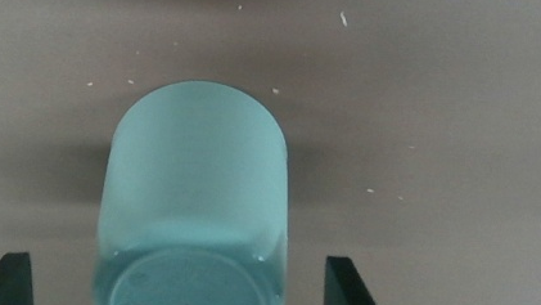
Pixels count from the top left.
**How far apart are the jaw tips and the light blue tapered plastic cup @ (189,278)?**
2.9 cm.

